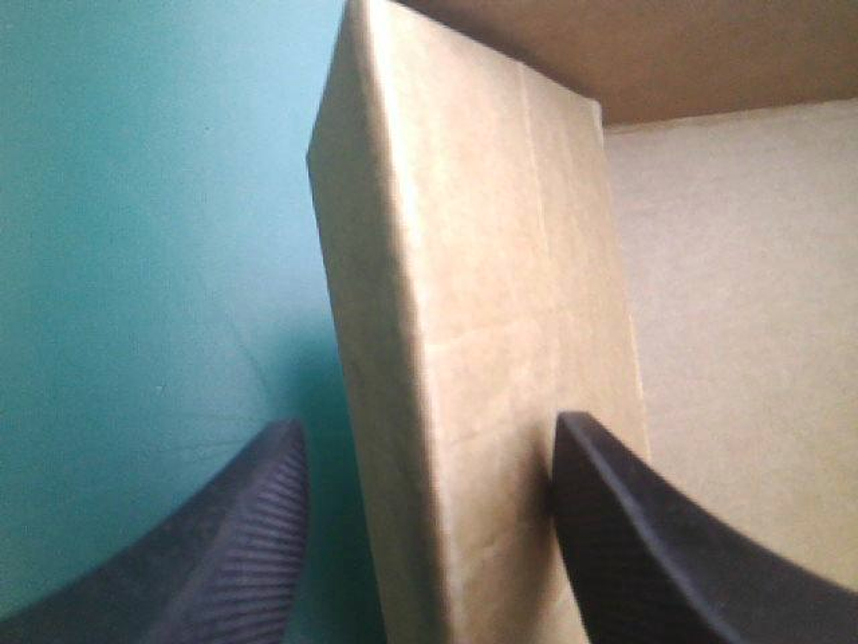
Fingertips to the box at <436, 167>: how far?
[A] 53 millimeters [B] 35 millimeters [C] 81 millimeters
A

